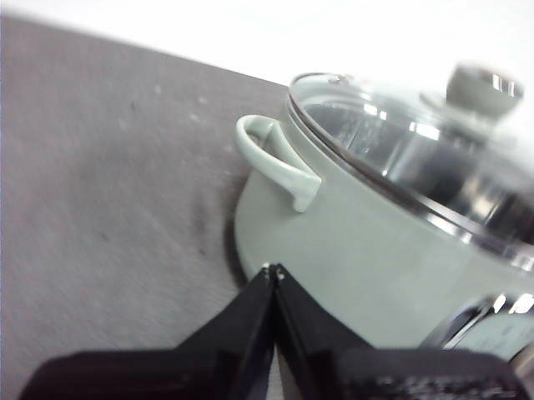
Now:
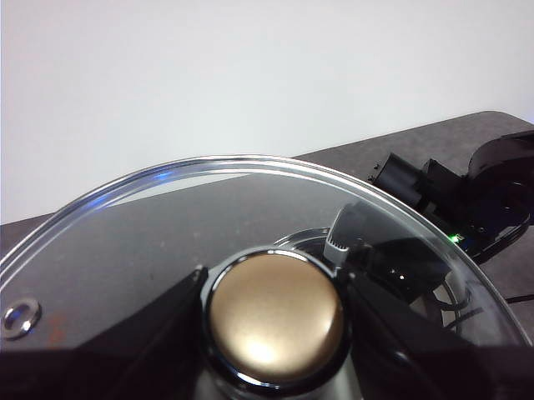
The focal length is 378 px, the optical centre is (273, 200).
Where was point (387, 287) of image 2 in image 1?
out of view
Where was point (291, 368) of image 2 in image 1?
out of view
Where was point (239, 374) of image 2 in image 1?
moved
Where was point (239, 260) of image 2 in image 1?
moved
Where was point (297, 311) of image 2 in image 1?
out of view
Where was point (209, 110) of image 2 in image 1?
out of view
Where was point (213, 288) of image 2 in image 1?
moved
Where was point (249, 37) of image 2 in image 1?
out of view
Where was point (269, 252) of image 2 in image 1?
moved
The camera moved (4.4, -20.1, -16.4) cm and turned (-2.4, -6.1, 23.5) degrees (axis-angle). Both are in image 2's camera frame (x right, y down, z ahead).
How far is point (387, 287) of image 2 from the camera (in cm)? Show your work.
In image 1: out of view, so can't triangulate
Estimated depth ≈ 20.9 cm
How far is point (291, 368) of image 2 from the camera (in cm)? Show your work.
In image 1: out of view, so can't triangulate
Estimated depth ≈ 9.5 cm
